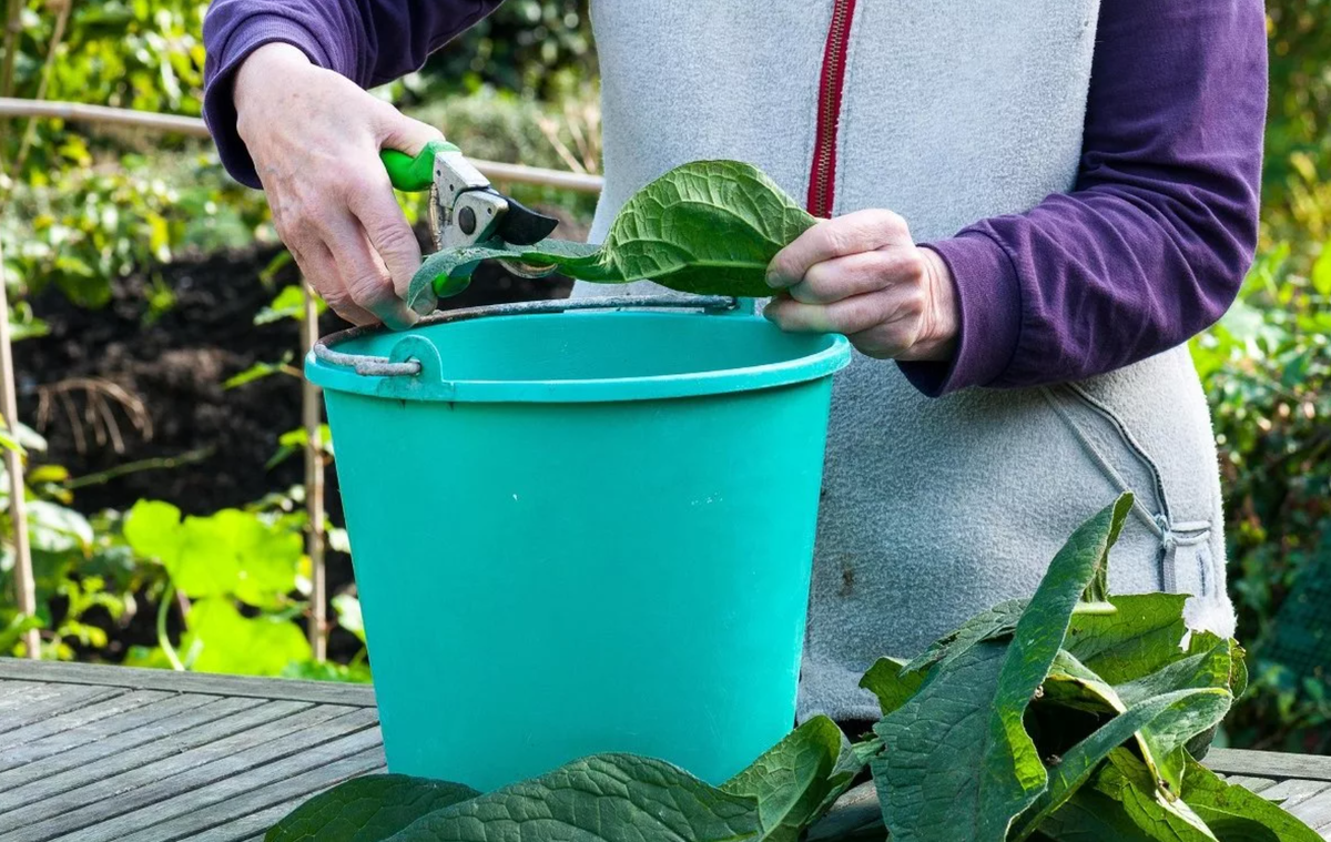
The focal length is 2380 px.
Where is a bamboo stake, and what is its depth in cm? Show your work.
Pixel: (314, 483)
Opposite edges: (306, 285), (319, 658)
Apparent size = √((319 - 306)² + (658 - 285)²) = 373 px
Physical size ≈ 40.7 cm
Depth = focal length × physical size / apparent size = 2380 × 40.7 / 373 = 259.7 cm
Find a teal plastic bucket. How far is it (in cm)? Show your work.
Pixel: (580, 531)
Opposite edges: (348, 536), (812, 524)
Apparent size = √((812 - 348)² + (536 - 524)²) = 464 px
Physical size ≈ 24.6 cm
Depth = focal length × physical size / apparent size = 2380 × 24.6 / 464 = 126.2 cm
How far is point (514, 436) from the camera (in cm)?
121.8
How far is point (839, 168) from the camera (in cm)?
159.4
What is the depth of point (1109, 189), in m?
1.495
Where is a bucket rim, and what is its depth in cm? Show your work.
Pixel: (437, 388)
Opposite edges: (305, 364), (847, 352)
Apparent size = √((847 - 305)² + (364 - 352)²) = 542 px
Physical size ≈ 28.0 cm
Depth = focal length × physical size / apparent size = 2380 × 28.0 / 542 = 123.0 cm
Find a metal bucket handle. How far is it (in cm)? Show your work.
Pixel: (426, 356)
Opposite edges: (318, 356), (745, 300)
Apparent size = √((745 - 318)² + (356 - 300)²) = 431 px
Physical size ≈ 22.4 cm
Depth = focal length × physical size / apparent size = 2380 × 22.4 / 431 = 123.7 cm
